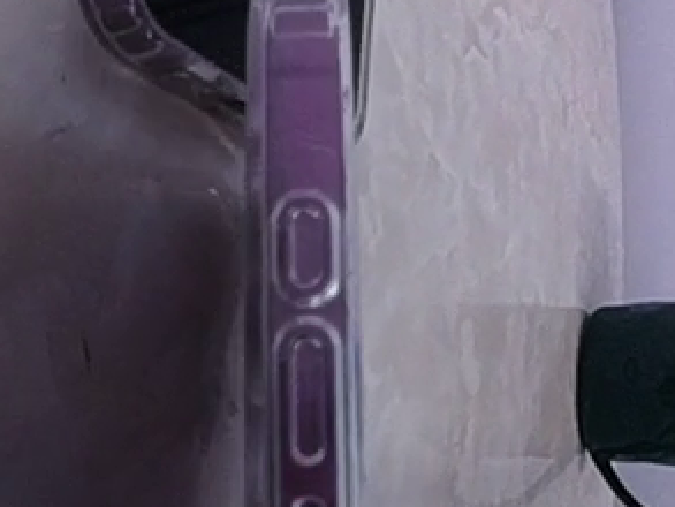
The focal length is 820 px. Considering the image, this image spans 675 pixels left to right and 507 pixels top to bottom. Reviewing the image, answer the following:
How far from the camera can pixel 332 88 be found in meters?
0.08

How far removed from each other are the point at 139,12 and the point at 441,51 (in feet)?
0.48

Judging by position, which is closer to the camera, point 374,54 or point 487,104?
point 374,54

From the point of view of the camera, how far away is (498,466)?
0.28m

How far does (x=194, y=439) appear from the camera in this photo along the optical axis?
13.3 cm

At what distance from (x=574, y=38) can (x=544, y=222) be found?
147mm

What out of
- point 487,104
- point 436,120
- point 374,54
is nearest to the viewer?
point 374,54

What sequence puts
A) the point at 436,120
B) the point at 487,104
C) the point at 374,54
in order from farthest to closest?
the point at 487,104, the point at 436,120, the point at 374,54

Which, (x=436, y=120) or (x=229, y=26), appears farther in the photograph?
(x=436, y=120)

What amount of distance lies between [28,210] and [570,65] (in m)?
0.36

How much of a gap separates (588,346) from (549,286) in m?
0.07

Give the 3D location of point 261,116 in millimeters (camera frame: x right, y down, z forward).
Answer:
(-7, -13, 78)

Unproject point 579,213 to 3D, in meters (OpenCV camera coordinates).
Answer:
(0.126, -0.022, 0.412)

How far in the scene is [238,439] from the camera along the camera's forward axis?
5.68 inches

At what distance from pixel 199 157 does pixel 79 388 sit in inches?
1.83

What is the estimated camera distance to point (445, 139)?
0.798 ft

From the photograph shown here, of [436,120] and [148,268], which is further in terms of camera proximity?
[436,120]

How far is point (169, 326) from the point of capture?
0.13m

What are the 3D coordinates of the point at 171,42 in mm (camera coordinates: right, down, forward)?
(-25, -32, 119)

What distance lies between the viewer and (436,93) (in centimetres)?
23.7

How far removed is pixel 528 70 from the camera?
33.8 centimetres

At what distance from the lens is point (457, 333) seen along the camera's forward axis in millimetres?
246
